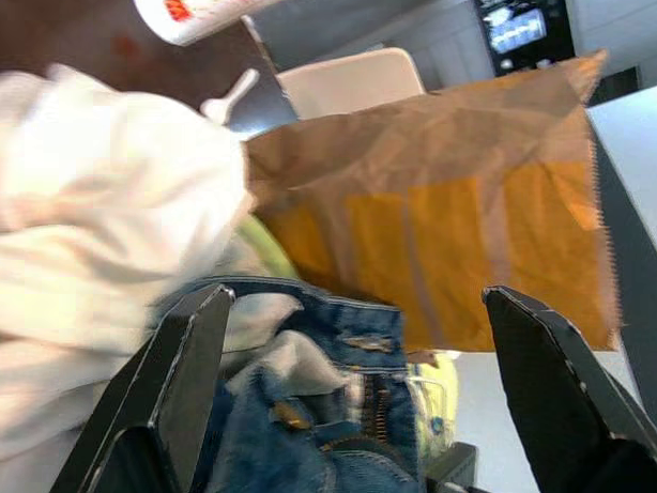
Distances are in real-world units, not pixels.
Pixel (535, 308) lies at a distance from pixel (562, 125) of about 163 millimeters.
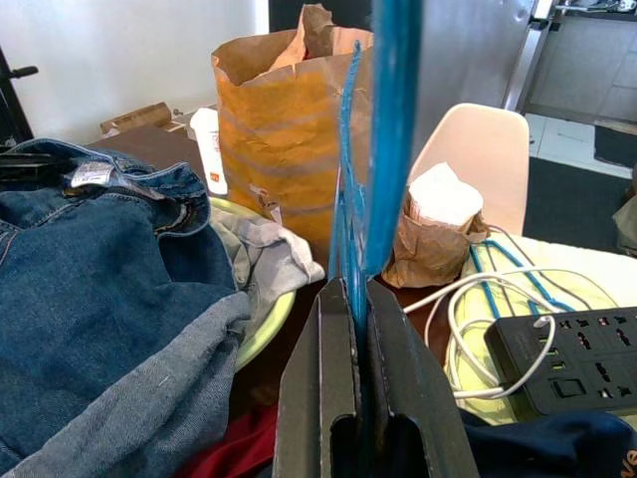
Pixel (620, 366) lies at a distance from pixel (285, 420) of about 406 millimeters.
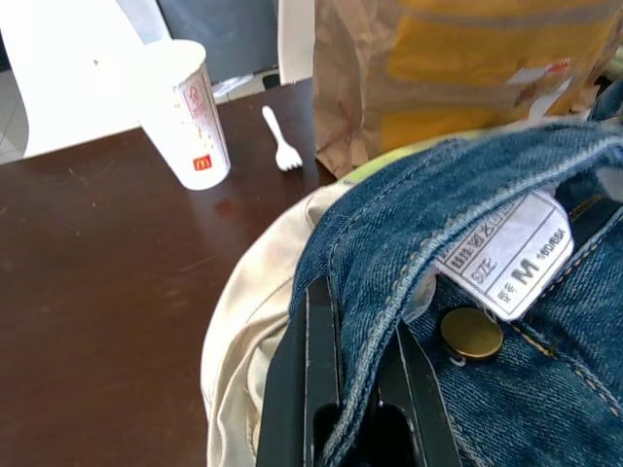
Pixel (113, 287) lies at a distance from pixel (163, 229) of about 75 millimeters.
